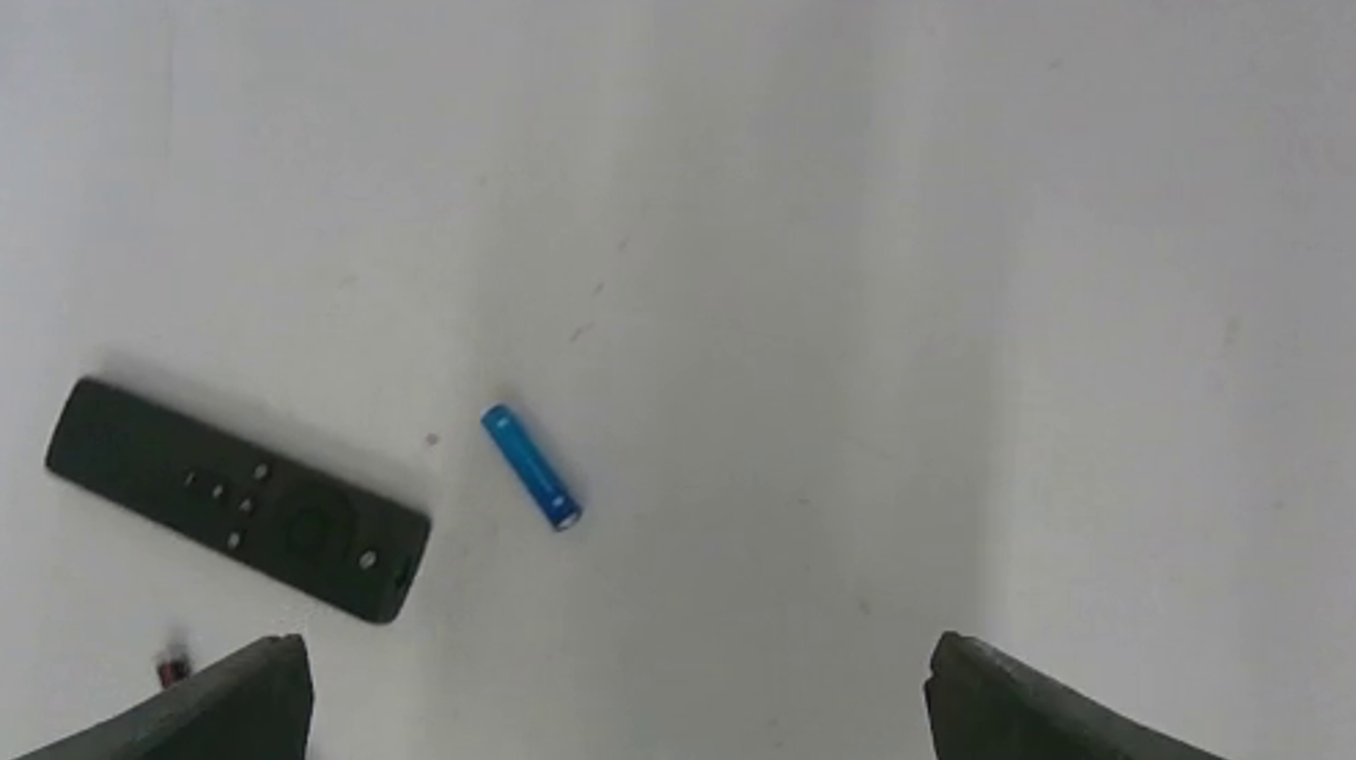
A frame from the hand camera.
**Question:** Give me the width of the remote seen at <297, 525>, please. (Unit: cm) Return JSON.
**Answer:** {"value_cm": 3.7}

